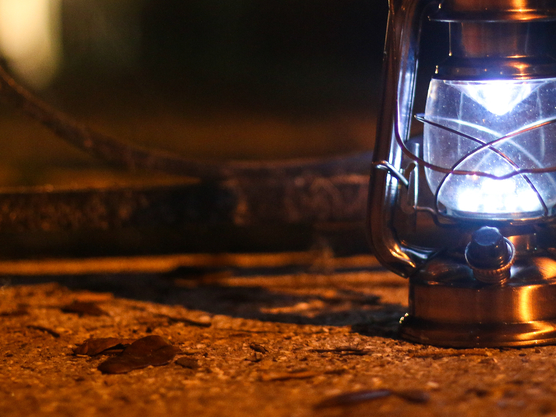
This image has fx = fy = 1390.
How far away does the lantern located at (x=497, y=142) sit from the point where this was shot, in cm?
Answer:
Around 77.8 centimeters.
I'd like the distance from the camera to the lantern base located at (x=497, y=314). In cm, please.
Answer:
The depth is 77.3 centimeters.
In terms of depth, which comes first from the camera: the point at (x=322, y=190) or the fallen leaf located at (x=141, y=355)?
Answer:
The fallen leaf located at (x=141, y=355) is nearer the lens.
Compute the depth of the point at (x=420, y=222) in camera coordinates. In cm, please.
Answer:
Around 81.3 centimeters.
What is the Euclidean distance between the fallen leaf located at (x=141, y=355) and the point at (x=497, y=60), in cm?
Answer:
Estimated: 25.7 centimeters.
